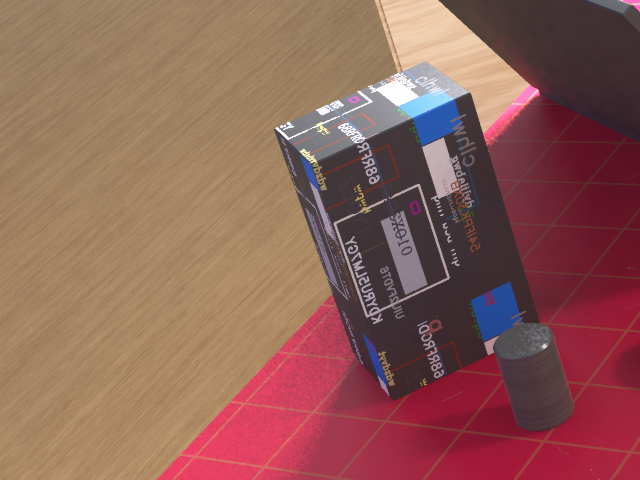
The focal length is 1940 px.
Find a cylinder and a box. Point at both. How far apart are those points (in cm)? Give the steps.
Cylinder: pixel (534, 376), depth ≈ 106.7 cm
Box: pixel (409, 226), depth ≈ 111.9 cm
Difference in the image plane ≈ 10.6 cm
Depth difference = 111.9 − 106.7 = 5.2 cm
Total distance = √(difference in the image plane² + depth difference²) = √(10.6² + 5.2²) = 11.8 cm
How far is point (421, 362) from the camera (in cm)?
115.5
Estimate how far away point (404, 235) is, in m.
1.120
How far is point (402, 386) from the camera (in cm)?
115.6
